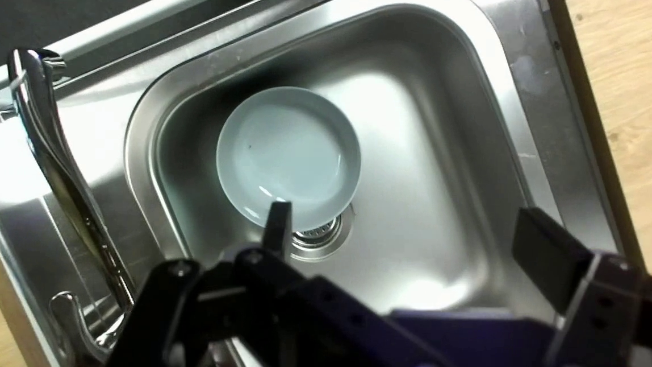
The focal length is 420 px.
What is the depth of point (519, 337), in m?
0.09
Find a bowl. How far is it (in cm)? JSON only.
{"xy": [288, 151], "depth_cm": 55.3}
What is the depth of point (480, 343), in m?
0.09
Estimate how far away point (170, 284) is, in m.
0.11
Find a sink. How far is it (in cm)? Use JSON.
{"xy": [415, 214], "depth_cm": 57.2}
